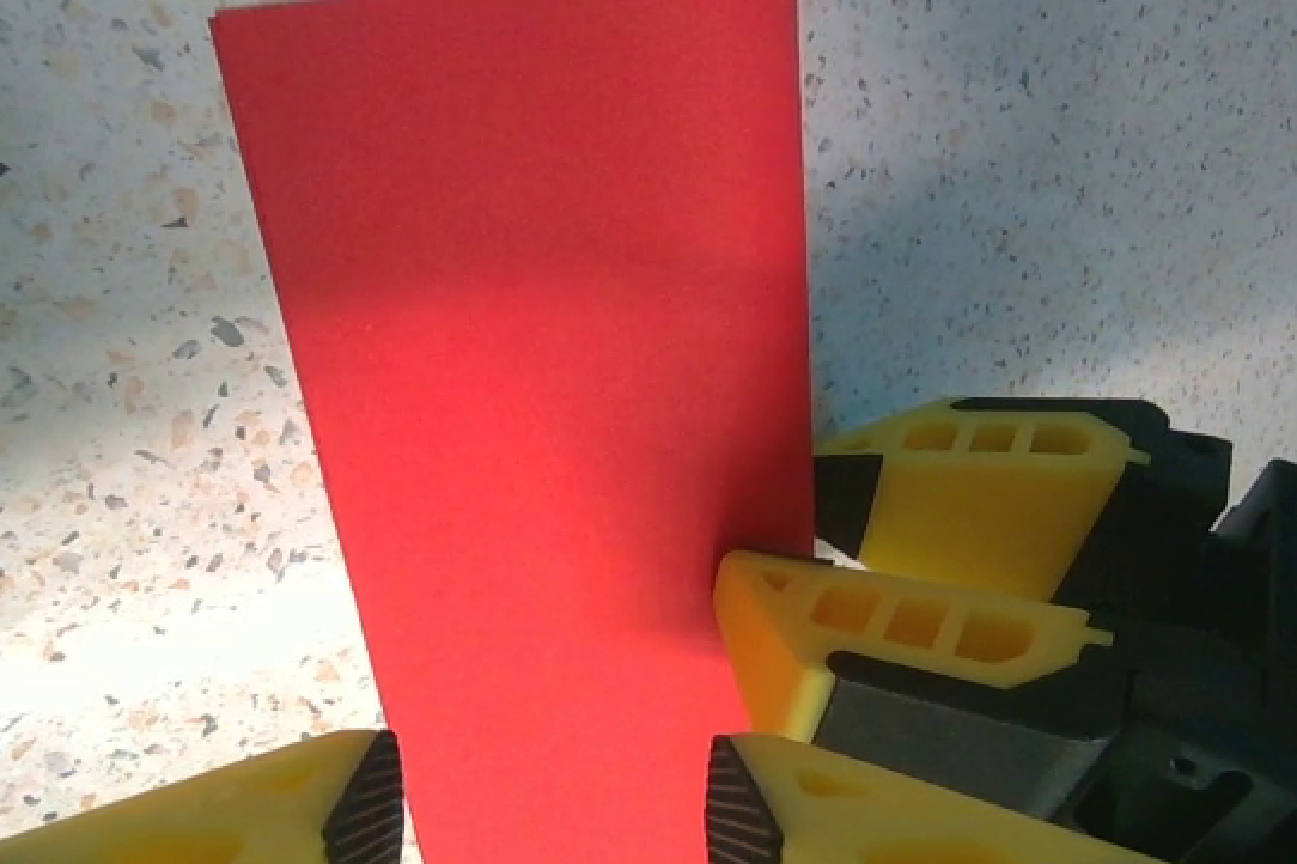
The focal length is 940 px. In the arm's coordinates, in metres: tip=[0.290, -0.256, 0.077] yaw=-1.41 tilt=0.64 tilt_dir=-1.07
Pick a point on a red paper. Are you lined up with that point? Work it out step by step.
Red paper: pixel (527, 183)
Going straight down, the gripper lands at: (312, 558)
Gap right in the image ≈ 0.038 m
Gap up in the image ≈ 0.057 m
Image right, in the arm's axes = (cos(yaw), sin(yaw)) = (cos(-1.41), sin(-1.41)) = (0.160, -0.987)
Image up, in the arm's axes = (-sin(yaw), cos(yaw)) = (0.987, 0.160)
Move = gap right × image right + gap up × image up = 0.038 × (0.160, -0.987) + 0.057 × (0.987, 0.160) = (0.062, -0.028) m
New position = tip + move = (0.290, -0.256) + (0.062, -0.028) = (0.352, -0.284) m
Distance to move = √(0.062² + (-0.028)²) = 0.068 m
Lined up (within 0.02 m)? 0.068 ≥ 0.02, so no
